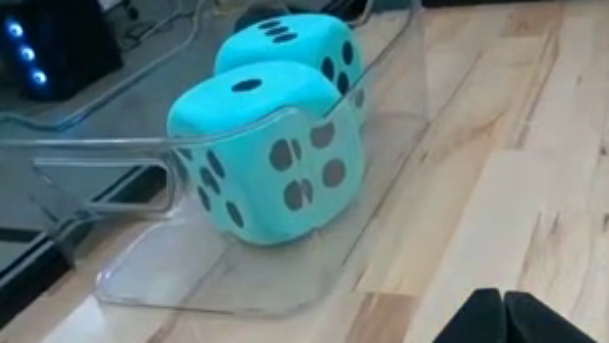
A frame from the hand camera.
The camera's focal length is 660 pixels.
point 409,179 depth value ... 42.2 cm
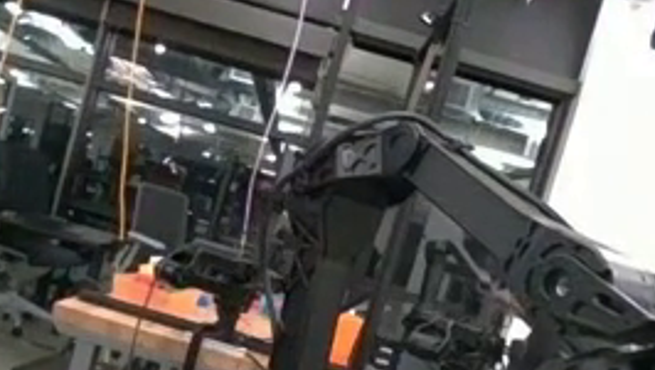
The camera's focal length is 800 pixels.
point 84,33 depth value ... 482.3 cm
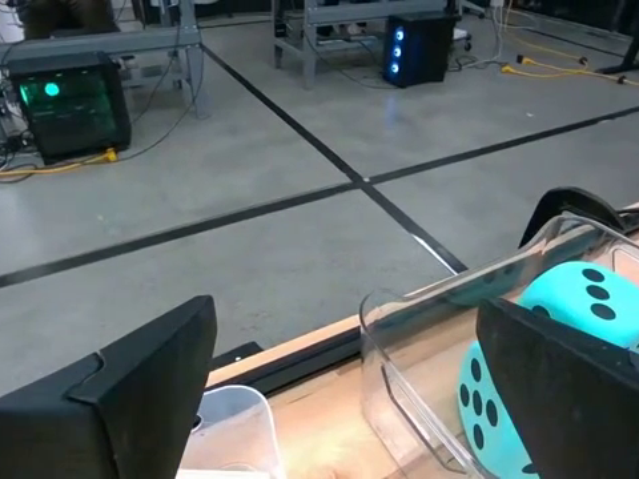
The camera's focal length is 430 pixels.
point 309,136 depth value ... 278.1 cm
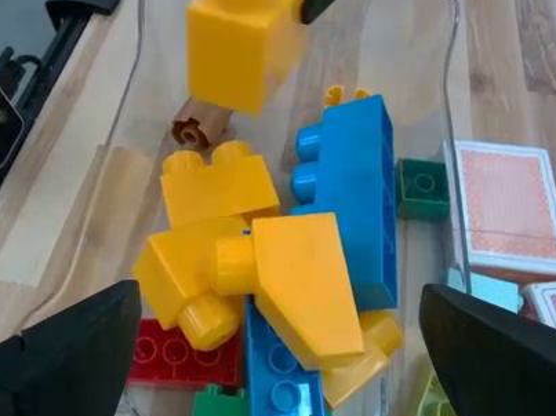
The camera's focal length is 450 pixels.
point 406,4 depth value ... 41.7 cm
